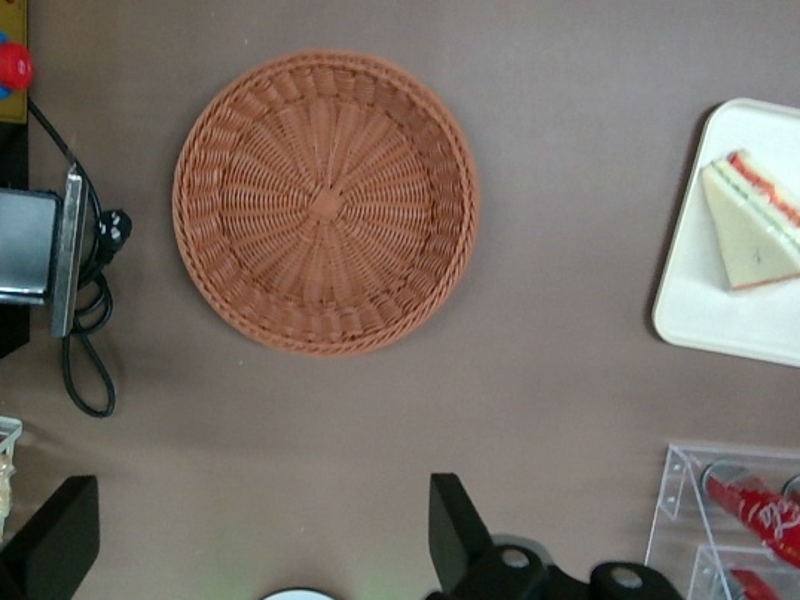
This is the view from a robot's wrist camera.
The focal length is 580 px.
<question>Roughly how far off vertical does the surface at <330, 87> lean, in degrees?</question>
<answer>47</answer>
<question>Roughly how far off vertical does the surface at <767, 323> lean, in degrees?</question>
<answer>89</answer>
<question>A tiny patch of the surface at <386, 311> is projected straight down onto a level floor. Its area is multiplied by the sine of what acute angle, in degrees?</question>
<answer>42</answer>
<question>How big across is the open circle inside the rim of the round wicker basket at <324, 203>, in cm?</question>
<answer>27</answer>
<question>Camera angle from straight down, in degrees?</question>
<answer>16</answer>
